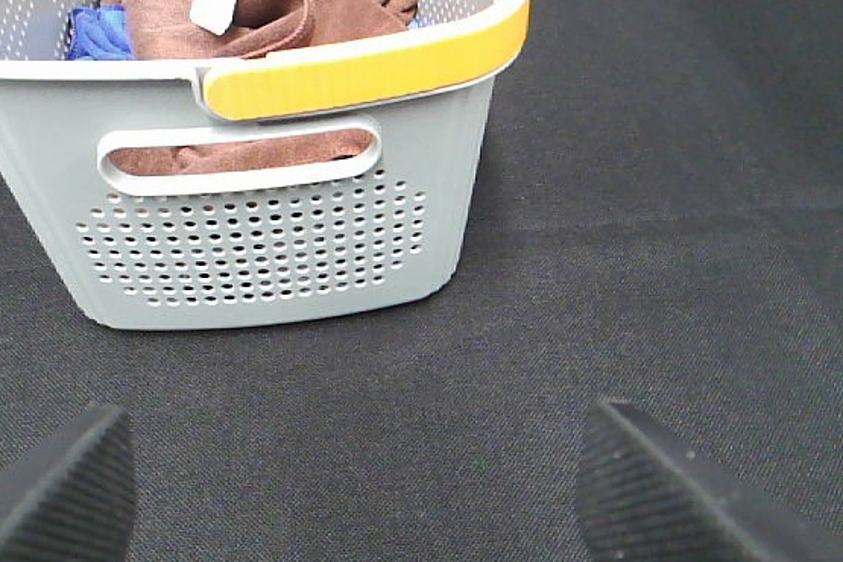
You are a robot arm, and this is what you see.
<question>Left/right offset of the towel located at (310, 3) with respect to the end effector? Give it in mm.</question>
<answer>20 mm left</answer>
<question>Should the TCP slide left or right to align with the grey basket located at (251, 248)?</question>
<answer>left</answer>
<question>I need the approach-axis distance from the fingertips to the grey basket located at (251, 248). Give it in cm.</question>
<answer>approx. 24.8 cm</answer>
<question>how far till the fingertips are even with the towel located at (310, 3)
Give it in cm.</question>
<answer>approx. 35.0 cm</answer>
